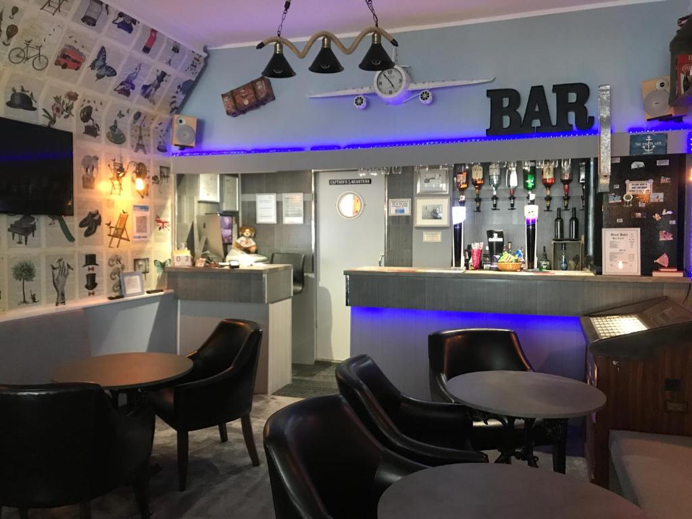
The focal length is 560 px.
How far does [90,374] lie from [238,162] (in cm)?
306

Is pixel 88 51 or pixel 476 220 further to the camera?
pixel 476 220

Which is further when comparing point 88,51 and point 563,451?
point 88,51

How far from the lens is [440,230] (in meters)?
5.95

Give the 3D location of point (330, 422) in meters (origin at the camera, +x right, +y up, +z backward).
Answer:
(-0.06, -0.64, -2.19)

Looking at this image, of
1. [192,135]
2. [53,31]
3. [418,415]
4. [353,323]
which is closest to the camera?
[418,415]

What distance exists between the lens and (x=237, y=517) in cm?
318

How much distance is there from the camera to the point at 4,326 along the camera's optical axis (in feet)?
12.5

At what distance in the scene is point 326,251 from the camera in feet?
21.9

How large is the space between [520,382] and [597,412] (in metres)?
0.67

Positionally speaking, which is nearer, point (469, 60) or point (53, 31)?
point (53, 31)

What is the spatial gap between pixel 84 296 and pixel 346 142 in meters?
2.88

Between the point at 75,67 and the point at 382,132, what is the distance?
2799mm

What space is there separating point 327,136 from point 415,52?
1196mm

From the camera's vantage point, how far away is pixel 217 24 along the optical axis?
210 inches

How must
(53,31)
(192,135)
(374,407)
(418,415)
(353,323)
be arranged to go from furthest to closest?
(192,135) > (353,323) > (53,31) > (418,415) > (374,407)

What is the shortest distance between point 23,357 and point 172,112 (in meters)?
3.11

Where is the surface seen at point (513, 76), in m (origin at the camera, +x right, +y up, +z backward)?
(1.56, 1.70, -5.18)

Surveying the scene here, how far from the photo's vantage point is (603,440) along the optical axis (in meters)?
3.25

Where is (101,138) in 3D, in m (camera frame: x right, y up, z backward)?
(-2.21, 1.09, -5.03)

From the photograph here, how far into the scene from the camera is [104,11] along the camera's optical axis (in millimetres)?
4453

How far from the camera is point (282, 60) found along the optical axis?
4109mm

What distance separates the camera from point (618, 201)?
458 cm
